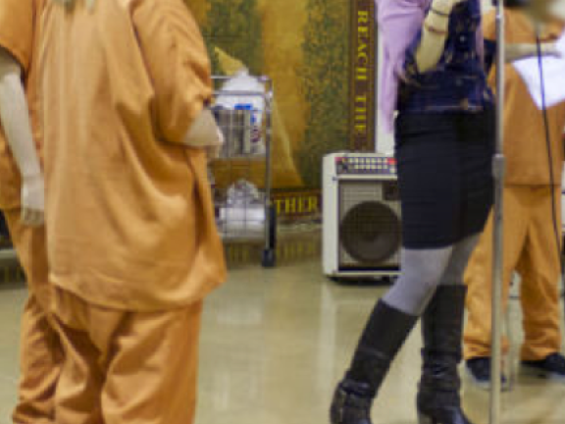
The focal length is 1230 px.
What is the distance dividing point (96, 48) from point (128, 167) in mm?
197

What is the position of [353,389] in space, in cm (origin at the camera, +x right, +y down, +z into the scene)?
(18, 44, 307)

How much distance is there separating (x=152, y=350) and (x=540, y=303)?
207 cm

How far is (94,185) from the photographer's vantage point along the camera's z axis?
2.00 meters

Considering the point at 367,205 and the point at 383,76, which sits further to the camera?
the point at 367,205

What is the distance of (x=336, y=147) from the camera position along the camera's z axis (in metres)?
7.39

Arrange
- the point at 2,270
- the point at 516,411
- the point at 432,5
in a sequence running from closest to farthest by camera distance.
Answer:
the point at 432,5
the point at 516,411
the point at 2,270

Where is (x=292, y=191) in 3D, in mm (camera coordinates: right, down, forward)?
(61, -119, 7167)

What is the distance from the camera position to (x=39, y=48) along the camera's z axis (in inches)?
82.6

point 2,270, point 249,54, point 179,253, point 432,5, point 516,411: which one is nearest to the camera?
point 179,253

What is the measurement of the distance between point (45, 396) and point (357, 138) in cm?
480

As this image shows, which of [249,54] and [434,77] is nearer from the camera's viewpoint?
[434,77]

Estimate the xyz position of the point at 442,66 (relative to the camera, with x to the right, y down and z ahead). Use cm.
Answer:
(37, -33, 277)

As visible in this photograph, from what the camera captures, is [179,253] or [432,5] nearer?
[179,253]

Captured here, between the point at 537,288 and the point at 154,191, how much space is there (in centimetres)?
207

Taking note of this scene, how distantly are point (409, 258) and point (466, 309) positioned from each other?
1005mm

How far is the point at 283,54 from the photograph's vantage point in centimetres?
709

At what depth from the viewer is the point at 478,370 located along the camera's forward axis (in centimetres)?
375

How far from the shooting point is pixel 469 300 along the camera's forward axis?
12.3 feet

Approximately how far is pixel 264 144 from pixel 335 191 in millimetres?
861

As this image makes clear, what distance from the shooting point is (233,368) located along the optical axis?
3970 millimetres

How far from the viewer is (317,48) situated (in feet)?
23.7

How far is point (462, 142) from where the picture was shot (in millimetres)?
2799
